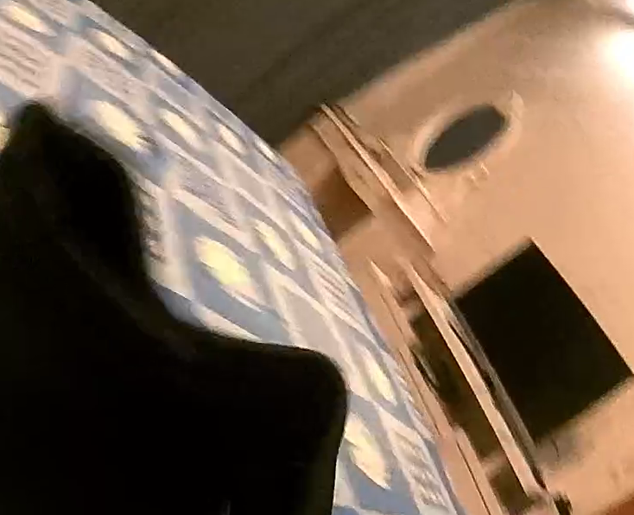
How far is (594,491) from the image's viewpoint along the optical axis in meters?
1.86

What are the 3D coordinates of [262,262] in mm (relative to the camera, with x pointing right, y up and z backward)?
(-100, -8, -973)

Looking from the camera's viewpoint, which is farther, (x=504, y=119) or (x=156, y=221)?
(x=504, y=119)

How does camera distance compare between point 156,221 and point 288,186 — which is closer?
point 156,221

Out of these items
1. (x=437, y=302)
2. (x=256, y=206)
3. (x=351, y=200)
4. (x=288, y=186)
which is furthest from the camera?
(x=351, y=200)

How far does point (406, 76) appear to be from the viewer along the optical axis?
354.4 centimetres

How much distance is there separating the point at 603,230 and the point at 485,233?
64.2 cm

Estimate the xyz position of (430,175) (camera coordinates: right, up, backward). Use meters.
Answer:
(0.674, 0.499, -3.092)

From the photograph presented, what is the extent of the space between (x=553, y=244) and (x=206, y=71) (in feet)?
6.97

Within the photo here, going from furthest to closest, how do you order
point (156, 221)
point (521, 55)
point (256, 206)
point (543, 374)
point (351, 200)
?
point (521, 55), point (351, 200), point (543, 374), point (256, 206), point (156, 221)

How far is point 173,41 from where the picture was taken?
9.036 feet

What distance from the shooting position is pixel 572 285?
2.36m

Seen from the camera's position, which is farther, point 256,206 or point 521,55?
point 521,55

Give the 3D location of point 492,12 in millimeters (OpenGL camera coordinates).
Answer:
(1286, 1822, -3422)

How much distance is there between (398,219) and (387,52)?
136.8 cm

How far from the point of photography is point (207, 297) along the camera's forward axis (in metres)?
0.69

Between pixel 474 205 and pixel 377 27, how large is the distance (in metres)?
1.34

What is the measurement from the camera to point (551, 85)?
300.4cm

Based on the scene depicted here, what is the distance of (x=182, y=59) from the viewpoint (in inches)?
112.12

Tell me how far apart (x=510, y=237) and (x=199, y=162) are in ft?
6.63

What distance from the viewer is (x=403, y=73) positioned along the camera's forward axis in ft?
11.59

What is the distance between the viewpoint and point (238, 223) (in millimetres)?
1005

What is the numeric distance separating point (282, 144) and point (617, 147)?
2100 mm
